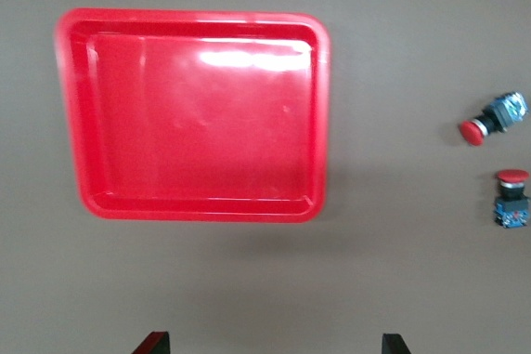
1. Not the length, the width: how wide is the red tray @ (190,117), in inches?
13 inches.
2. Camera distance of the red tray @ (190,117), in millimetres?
483 millimetres.
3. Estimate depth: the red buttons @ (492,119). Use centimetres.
47 centimetres.
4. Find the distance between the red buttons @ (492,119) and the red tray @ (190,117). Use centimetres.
40 centimetres.
